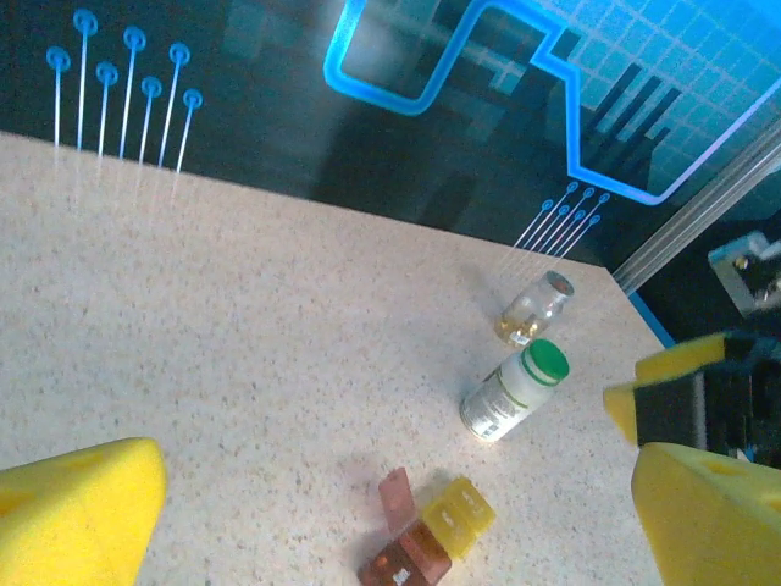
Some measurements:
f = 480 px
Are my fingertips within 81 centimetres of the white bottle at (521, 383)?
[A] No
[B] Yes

B

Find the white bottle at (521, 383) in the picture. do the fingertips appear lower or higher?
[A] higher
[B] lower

B

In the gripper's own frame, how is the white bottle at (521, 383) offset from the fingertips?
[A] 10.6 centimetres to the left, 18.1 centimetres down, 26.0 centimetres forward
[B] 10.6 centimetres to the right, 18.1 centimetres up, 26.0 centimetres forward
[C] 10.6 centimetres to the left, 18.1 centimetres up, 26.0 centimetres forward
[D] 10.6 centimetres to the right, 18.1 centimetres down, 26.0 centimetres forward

D

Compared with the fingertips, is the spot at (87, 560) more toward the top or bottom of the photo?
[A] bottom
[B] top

A

